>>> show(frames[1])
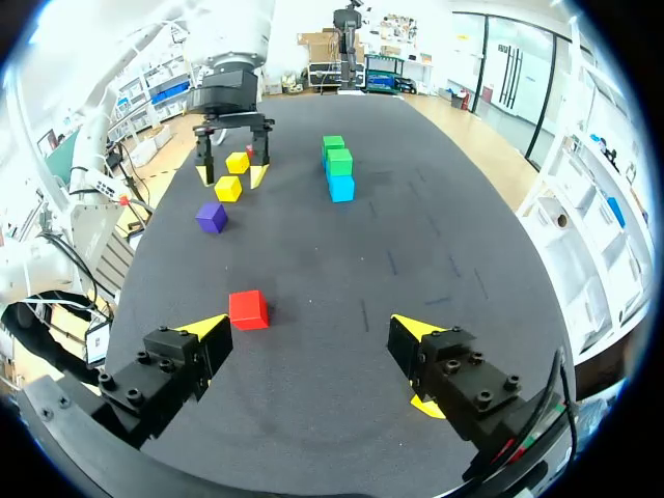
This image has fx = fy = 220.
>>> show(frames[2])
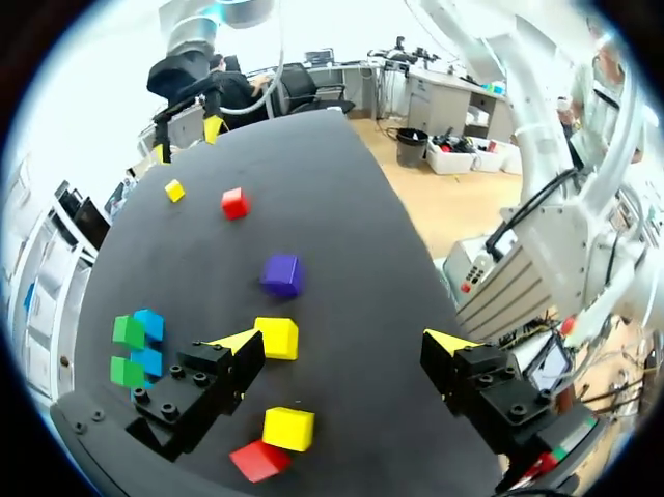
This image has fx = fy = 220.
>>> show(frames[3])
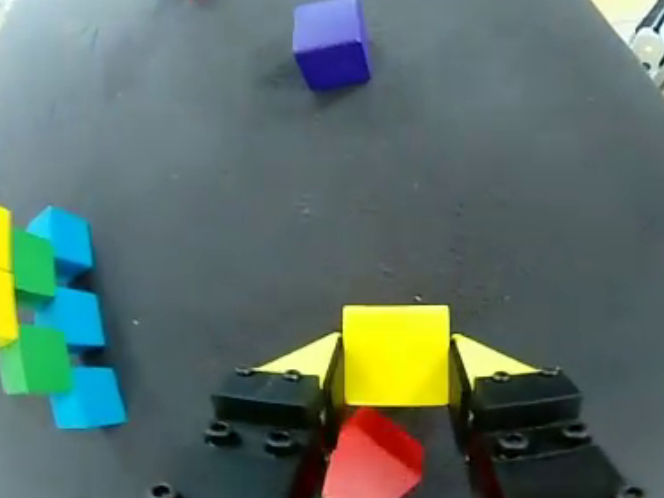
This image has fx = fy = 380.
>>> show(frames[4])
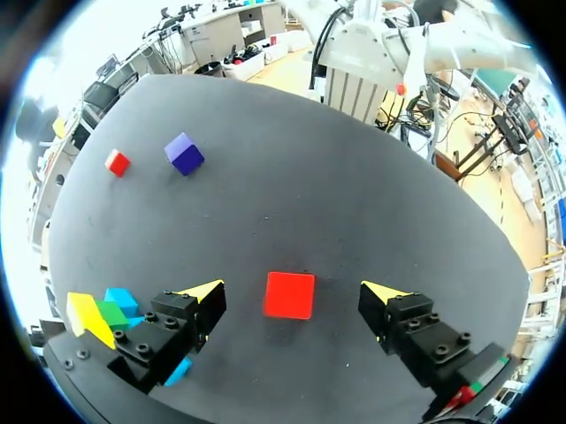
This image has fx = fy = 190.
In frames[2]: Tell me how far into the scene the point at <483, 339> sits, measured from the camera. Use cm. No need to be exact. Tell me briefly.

The scene depth at the point at <483, 339> is 49 cm.

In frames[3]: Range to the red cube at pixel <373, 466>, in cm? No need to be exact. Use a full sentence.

The z-distance from the camera to the red cube at pixel <373, 466> is 11 cm.

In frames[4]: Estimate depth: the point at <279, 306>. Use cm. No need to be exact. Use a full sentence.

Judging by eye, the point at <279, 306> is 11 cm from the camera.

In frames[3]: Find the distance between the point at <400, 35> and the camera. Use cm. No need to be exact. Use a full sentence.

Relative to the camera, the point at <400, 35> sits at a depth of 17 cm.

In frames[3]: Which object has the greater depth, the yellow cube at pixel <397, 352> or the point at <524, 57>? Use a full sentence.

In terms of distance to the camera, between the yellow cube at pixel <397, 352> and the point at <524, 57> the larger belongs to the point at <524, 57>.

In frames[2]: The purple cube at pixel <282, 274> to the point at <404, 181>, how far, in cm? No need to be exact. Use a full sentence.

The estimated distance from the point at <404, 181> to the purple cube at pixel <282, 274> is 157 cm.

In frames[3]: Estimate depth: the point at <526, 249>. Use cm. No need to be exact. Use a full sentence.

The distance between the camera and the point at <526, 249> comes out to 14 cm.

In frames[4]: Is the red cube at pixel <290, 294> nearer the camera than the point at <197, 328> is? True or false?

False.

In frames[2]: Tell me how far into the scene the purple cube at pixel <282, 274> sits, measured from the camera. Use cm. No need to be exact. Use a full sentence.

The purple cube at pixel <282, 274> appears at a camera distance of 19 cm.

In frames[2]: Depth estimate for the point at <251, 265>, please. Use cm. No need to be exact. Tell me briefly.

The depth of the point at <251, 265> is 24 cm.

